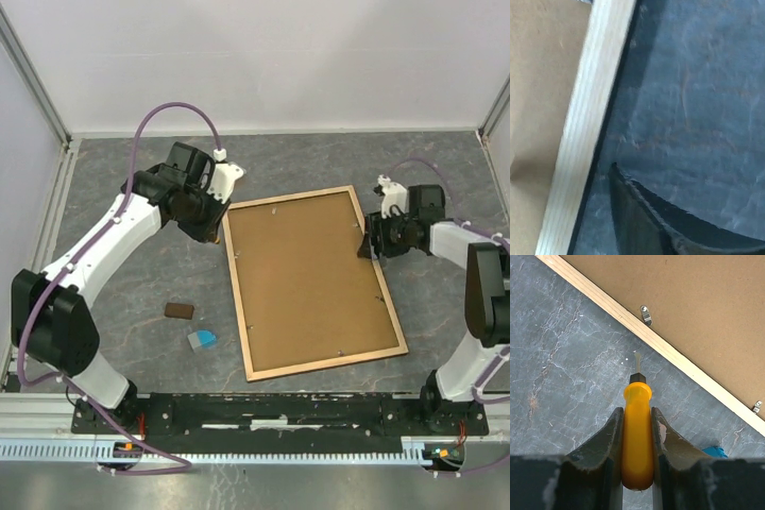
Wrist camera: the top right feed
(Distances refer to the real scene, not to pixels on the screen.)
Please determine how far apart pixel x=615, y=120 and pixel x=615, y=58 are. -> Just about 2.8 cm.
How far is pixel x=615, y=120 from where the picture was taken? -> Roughly 15.0 cm from the viewpoint.
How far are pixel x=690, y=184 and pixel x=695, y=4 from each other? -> roughly 7.5 cm
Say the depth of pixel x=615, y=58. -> Estimated at 13.9 cm.
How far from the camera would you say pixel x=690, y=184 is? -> Its depth is about 15.2 cm.
